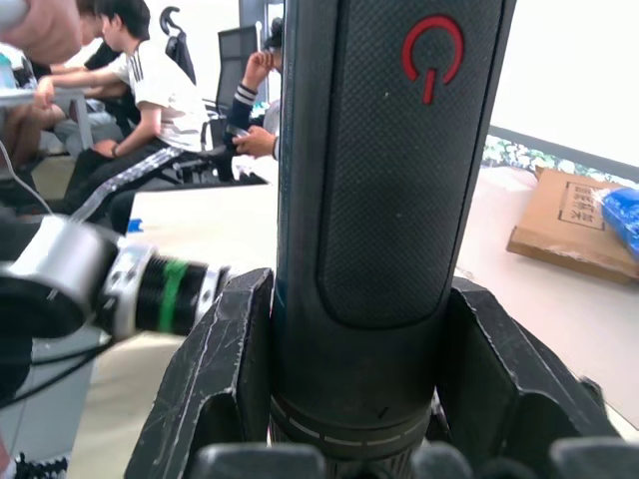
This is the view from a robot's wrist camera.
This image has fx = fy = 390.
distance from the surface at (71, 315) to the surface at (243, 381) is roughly 229mm
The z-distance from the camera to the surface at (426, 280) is 68mm.
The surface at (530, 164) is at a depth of 982mm.
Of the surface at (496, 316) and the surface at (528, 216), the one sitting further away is the surface at (528, 216).
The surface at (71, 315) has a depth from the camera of 235mm.
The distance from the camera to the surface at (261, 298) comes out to 78mm.
